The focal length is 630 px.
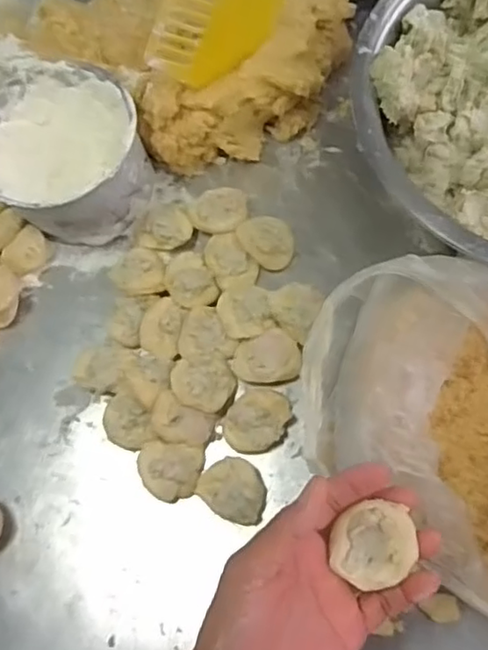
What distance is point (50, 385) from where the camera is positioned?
636 millimetres

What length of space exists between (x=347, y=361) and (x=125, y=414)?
201 millimetres

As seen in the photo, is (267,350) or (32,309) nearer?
(267,350)

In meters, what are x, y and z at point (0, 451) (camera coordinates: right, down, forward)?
(-0.225, 0.119, 0.626)

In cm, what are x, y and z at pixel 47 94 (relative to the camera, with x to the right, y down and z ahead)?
(-18.7, -22.5, 65.1)

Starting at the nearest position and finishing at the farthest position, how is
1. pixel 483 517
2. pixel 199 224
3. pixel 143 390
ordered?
pixel 483 517
pixel 143 390
pixel 199 224

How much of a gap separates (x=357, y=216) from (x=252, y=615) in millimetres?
403

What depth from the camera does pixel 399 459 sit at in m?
0.439

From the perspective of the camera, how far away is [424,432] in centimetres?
44.8

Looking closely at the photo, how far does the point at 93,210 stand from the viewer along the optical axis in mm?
620

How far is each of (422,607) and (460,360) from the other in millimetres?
193

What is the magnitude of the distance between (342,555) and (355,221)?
345mm

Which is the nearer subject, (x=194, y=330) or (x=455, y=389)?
(x=455, y=389)

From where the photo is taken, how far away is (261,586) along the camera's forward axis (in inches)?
13.31

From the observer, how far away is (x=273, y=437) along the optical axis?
1.784 feet

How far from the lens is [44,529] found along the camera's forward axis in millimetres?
573

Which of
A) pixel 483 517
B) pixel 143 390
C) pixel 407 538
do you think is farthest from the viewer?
pixel 143 390

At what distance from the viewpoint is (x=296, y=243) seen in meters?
0.620

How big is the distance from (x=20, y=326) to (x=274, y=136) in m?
0.319

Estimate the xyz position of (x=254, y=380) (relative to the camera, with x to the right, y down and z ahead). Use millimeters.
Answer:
(12, 50, 572)

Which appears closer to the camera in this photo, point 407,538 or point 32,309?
point 407,538

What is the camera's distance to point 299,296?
58.5 centimetres

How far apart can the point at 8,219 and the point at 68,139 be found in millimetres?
99
